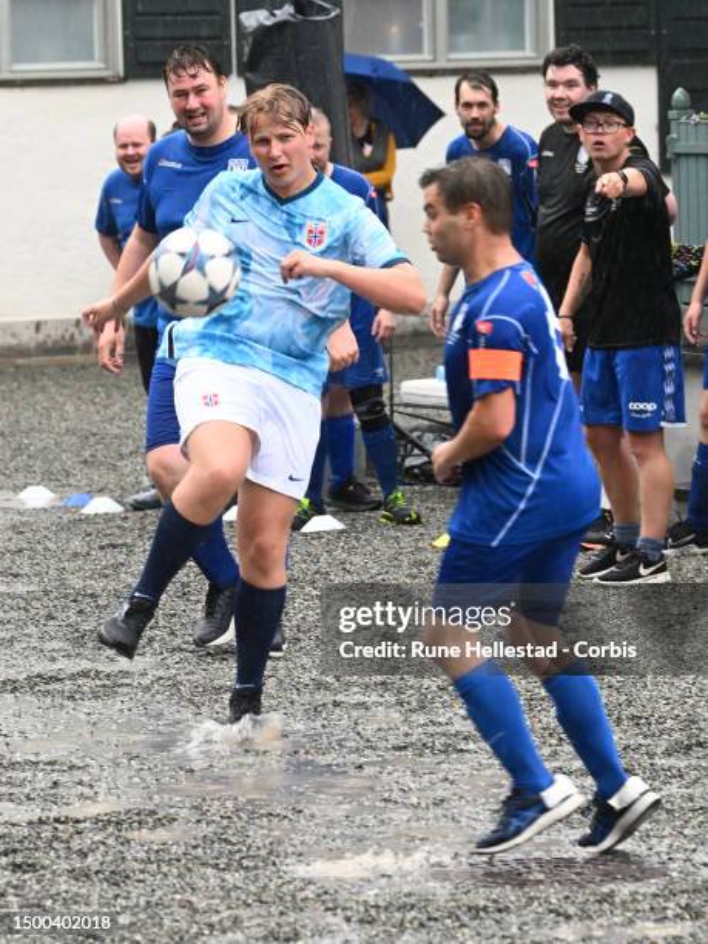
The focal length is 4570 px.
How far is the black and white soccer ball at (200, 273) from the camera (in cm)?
1298.4
